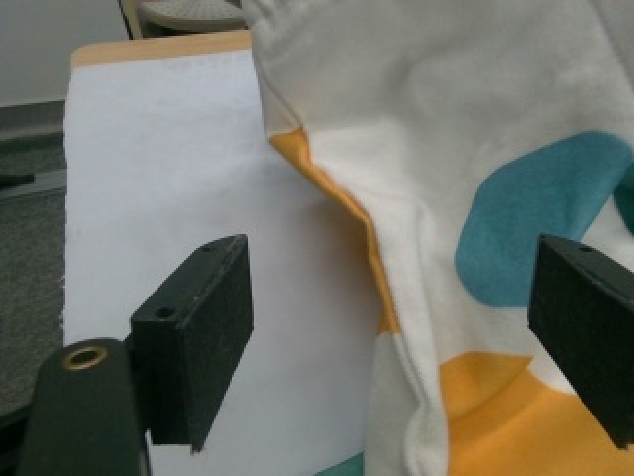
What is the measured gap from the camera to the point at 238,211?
257 mm

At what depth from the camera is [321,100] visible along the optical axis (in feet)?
0.654

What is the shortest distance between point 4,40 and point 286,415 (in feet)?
4.670

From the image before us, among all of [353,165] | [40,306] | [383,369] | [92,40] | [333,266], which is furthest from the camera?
[92,40]

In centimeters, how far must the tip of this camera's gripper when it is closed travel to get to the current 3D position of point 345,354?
9.4

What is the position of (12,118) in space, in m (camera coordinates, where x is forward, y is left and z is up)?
(1.314, 0.886, 0.351)

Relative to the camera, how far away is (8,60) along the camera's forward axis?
1224 mm

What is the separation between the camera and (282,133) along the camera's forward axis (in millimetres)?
214

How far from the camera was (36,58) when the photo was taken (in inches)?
48.87

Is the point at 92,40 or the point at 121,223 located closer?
the point at 121,223

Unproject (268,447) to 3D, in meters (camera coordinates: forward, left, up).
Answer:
(0.167, 0.018, -0.081)

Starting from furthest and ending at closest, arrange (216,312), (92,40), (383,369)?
(92,40)
(383,369)
(216,312)

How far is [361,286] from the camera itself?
0.221 meters

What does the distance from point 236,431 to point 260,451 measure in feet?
0.041

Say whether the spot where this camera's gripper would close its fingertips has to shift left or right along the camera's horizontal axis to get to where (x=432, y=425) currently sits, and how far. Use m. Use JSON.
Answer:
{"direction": "right", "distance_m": 0.021}

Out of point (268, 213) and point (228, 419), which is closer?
point (228, 419)

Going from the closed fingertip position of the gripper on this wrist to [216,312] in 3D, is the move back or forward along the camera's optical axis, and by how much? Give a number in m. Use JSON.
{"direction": "back", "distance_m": 0.030}

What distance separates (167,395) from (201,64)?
1.213ft

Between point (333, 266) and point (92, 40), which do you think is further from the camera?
point (92, 40)

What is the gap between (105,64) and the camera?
0.379 m

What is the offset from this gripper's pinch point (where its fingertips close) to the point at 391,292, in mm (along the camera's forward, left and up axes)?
(38, -9, -12)

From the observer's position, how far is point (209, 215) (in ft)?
0.836

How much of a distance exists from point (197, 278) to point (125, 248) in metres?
0.171

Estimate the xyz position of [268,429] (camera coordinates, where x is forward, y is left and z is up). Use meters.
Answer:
(0.172, 0.019, -0.076)

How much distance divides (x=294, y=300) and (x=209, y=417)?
135 mm

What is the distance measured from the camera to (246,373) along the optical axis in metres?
0.188

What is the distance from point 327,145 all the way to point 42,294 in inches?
40.95
